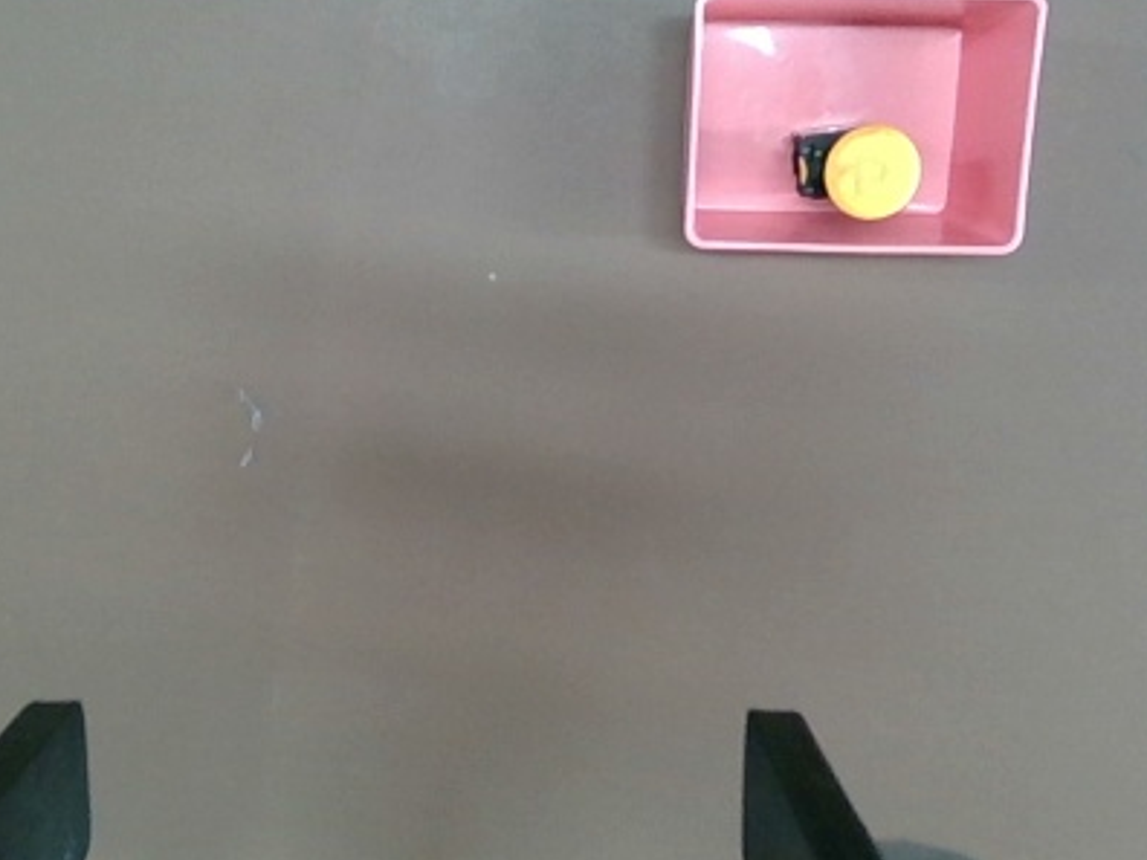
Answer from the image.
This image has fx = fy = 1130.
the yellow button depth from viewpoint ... 45.0 centimeters
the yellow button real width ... 3.8 centimeters
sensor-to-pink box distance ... 52.7 centimeters
